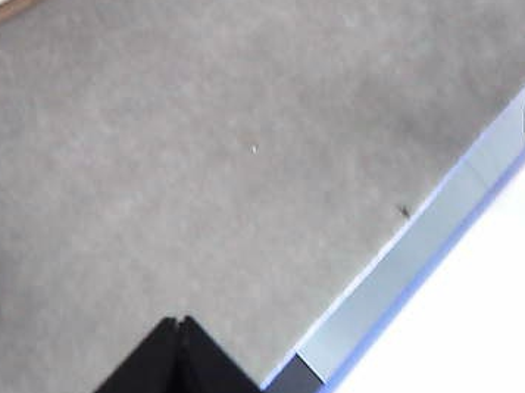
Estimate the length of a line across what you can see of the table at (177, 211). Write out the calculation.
Physical span: about 23.4 cm
Edge pixels: (35, 9), (281, 358)
Span in pixels = sqrt((281 - 35)^2 + (358 - 9)^2) = 427 px
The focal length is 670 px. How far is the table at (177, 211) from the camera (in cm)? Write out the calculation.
Distance from the camera = focal length * physical span / span in pixels = 670 * 23.4 / 427 = 36.7 cm
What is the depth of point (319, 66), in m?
0.421
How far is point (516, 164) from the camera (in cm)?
44.4
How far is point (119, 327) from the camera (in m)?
0.330
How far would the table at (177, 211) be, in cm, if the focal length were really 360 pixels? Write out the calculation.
Distance from the camera = focal length * physical span / span in pixels = 360 * 23.4 / 427 = 19.7 cm
